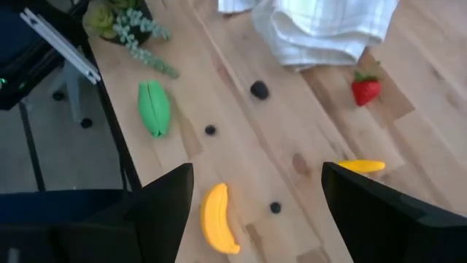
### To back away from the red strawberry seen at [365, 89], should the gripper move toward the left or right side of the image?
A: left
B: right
A: left

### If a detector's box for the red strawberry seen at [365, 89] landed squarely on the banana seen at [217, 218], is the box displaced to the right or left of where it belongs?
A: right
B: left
B: left

